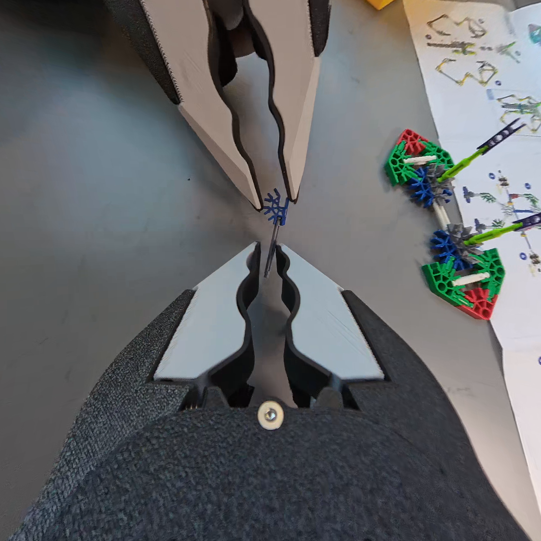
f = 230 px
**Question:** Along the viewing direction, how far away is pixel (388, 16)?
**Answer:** 24.3 cm

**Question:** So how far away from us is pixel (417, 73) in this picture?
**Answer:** 22.9 cm

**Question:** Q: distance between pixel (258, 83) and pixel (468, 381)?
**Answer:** 28.9 cm

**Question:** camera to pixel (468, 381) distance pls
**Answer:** 16.3 cm

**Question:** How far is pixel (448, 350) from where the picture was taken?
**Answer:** 16.6 cm

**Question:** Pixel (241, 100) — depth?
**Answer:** 19.2 cm

